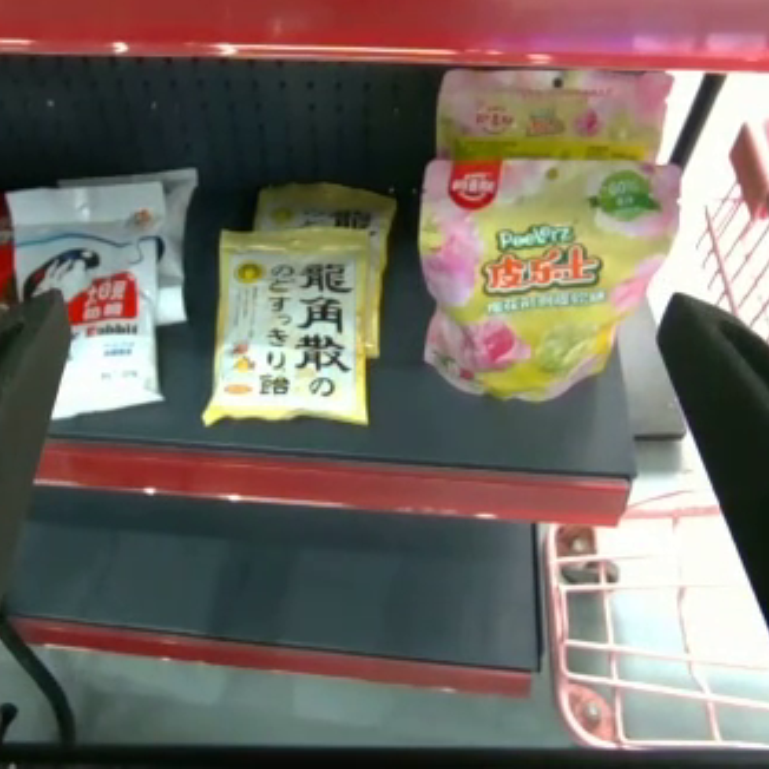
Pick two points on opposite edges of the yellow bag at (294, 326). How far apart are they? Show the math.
Physical size ≈ 12.2 cm
Endpoints: (218, 324), (362, 328)
Size in the image = √((362 - 218)² + (328 - 324)²) = 144 px
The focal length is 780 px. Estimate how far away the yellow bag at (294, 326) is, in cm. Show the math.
Depth = focal length × physical size / size in the image = 780 × 12.2 / 144 = 66.1 cm
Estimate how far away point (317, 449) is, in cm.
61.2
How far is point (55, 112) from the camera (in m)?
0.73
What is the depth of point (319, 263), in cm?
68.8
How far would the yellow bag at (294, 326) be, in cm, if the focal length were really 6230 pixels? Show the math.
Depth = focal length × physical size / size in the image = 6230 × 12.2 / 144 = 527.8 cm
